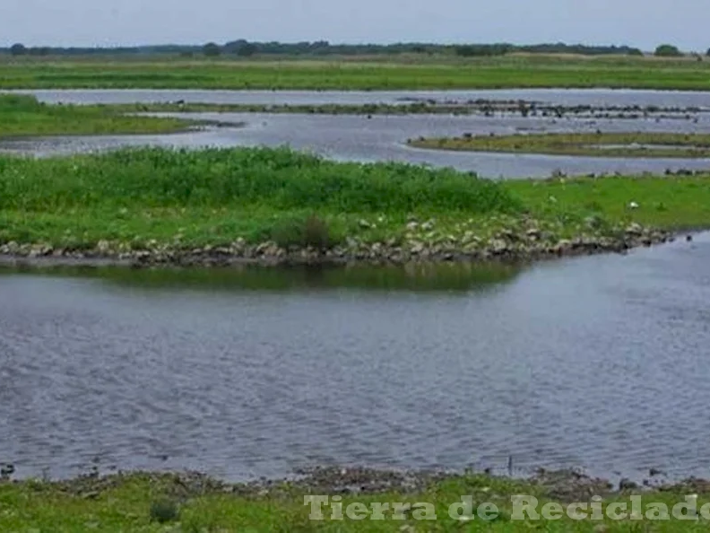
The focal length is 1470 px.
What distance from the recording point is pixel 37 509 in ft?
43.0

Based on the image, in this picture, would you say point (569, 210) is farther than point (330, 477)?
Yes

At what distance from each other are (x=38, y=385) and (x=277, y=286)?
1024 centimetres

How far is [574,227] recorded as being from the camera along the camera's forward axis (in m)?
35.6

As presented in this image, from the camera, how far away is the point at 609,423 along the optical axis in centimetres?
1803

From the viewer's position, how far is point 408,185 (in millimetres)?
36922

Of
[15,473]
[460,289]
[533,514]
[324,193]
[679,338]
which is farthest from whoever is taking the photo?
[324,193]

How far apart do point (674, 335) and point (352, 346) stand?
551 cm

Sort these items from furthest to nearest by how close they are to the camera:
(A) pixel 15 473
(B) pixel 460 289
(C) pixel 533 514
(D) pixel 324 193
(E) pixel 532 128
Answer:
(E) pixel 532 128 → (D) pixel 324 193 → (B) pixel 460 289 → (A) pixel 15 473 → (C) pixel 533 514

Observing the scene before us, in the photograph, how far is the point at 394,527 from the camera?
12.4m

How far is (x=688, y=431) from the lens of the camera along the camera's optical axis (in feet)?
58.1

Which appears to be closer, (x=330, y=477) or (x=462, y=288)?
(x=330, y=477)

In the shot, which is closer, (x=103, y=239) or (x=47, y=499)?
(x=47, y=499)

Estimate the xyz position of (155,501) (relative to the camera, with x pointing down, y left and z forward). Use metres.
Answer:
(2.15, 1.83, 13.43)

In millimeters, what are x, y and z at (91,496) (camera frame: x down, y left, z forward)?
(2185, 2500, 13936)

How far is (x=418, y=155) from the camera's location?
59.9 m

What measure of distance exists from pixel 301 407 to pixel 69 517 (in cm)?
622

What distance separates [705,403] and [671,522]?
22.2 feet

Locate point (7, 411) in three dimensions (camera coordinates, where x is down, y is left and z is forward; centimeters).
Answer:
(182, 436, 1838)

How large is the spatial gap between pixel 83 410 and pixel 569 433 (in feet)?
19.9

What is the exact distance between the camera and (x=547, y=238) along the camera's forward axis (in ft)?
114

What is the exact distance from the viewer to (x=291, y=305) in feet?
90.1

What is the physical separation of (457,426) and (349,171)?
20768 mm
